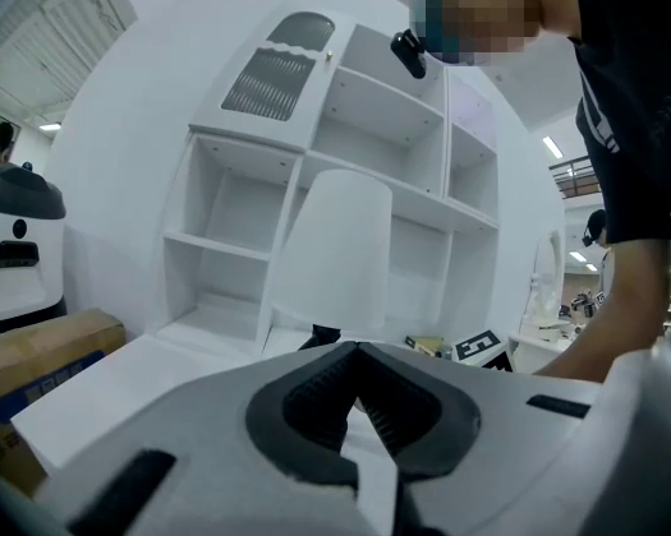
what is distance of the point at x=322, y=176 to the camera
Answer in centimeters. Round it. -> About 22 centimeters.
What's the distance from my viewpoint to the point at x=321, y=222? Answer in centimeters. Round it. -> Roughly 20 centimeters.
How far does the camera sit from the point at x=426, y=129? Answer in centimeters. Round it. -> Roughly 55 centimeters from the viewpoint.
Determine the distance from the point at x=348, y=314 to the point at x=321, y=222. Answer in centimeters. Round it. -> Somewhere around 10 centimeters.
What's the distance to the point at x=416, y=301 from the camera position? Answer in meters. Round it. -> Depth: 0.76 meters.
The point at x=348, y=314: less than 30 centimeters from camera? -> Yes
